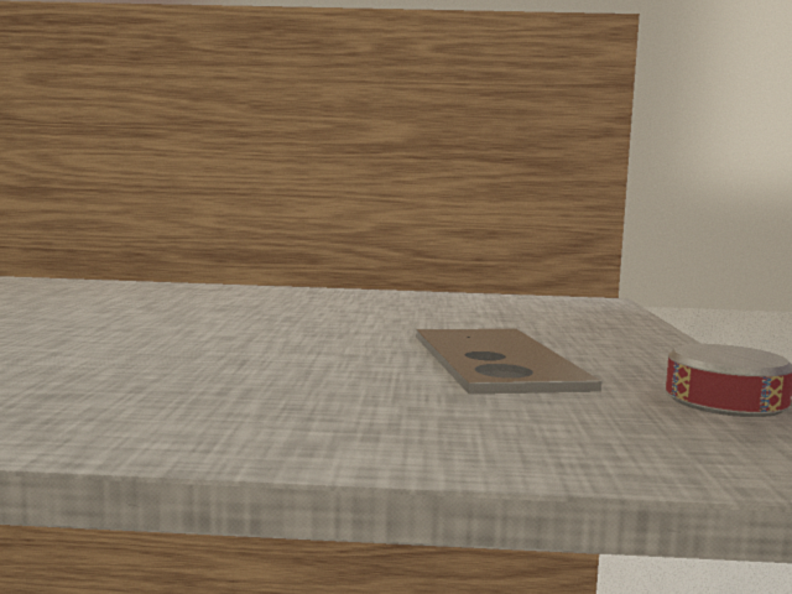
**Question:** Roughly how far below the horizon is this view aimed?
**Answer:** about 9 degrees

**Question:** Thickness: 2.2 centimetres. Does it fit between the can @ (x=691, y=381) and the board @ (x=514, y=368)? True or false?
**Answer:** true

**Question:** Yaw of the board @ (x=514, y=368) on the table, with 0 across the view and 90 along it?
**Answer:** about 80 degrees

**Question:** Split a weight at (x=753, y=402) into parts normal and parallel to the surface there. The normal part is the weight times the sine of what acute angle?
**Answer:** about 0 degrees

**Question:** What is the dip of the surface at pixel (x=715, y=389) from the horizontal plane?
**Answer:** about 90 degrees

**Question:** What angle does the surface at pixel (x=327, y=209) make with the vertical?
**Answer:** about 0 degrees

